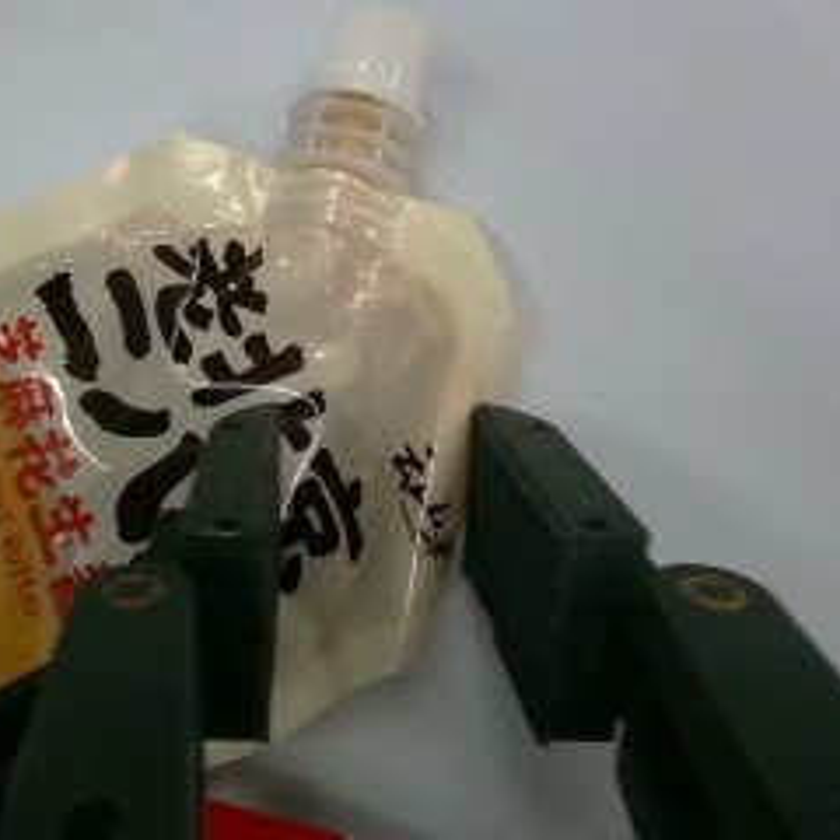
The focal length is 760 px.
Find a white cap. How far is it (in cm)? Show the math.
Position in the image: (365, 47)
Edge pixels: (332, 40), (426, 66)
Apparent size = √((426 - 332)² + (66 - 40)²) = 98 px
True size ≈ 1.5 cm
Depth = focal length · true size / apparent size = 760 · 1.5 / 98 = 11.6 cm
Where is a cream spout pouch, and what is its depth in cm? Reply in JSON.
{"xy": [5, 474], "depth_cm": 10.3}
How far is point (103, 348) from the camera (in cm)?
11.2
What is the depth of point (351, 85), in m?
0.115
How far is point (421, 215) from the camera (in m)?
0.117
